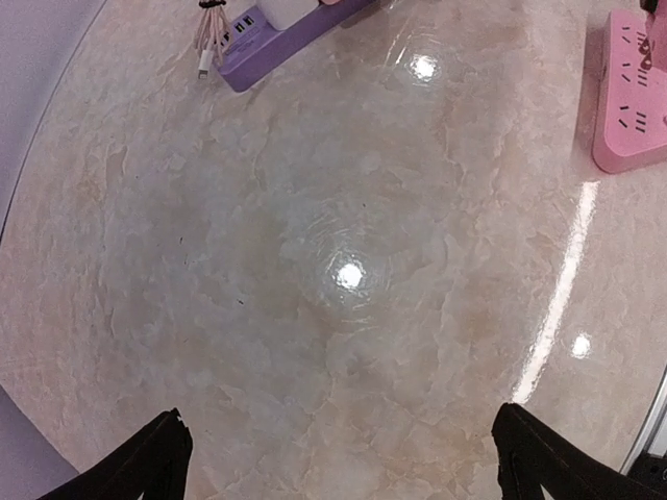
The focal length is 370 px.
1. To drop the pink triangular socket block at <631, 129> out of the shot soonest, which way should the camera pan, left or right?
left
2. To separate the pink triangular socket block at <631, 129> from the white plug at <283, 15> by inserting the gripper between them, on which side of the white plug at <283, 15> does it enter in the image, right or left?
right
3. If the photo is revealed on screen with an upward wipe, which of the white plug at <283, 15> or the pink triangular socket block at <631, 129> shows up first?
the pink triangular socket block
